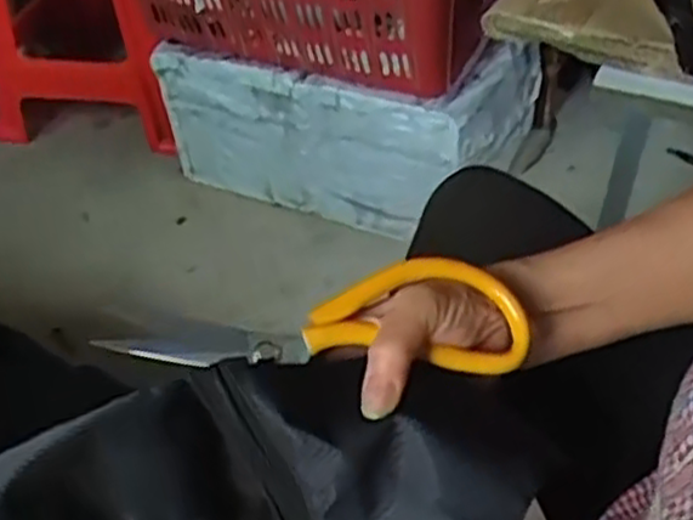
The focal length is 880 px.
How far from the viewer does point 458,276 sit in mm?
410

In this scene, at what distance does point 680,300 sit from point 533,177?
0.879 m

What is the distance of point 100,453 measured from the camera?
35.6cm

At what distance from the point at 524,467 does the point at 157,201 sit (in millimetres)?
1049

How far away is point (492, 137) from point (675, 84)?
52.3 cm

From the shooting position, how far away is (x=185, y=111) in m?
1.264

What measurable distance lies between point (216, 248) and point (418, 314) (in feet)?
2.971

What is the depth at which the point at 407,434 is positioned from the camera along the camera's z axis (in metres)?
0.374

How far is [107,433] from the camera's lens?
0.361 metres

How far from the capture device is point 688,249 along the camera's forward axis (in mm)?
448

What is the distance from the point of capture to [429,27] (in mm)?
1029

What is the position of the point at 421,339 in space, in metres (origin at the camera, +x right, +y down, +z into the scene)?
(0.033, 0.035, 0.390)

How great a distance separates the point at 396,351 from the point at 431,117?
74.2 cm

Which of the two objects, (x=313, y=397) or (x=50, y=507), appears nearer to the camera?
(x=50, y=507)

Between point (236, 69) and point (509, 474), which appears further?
point (236, 69)

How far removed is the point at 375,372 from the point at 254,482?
0.069 meters

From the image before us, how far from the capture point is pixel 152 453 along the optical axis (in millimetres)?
361

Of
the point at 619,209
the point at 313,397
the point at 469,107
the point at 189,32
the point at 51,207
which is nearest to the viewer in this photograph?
the point at 313,397

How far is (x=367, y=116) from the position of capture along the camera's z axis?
1.128 meters

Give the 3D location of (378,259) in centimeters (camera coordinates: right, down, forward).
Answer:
(4.5, -0.1, 126.2)

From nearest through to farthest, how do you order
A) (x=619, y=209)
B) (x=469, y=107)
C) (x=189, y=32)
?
1. (x=619, y=209)
2. (x=469, y=107)
3. (x=189, y=32)

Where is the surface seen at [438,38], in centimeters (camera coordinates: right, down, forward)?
(11.0, -26.3, 104.4)
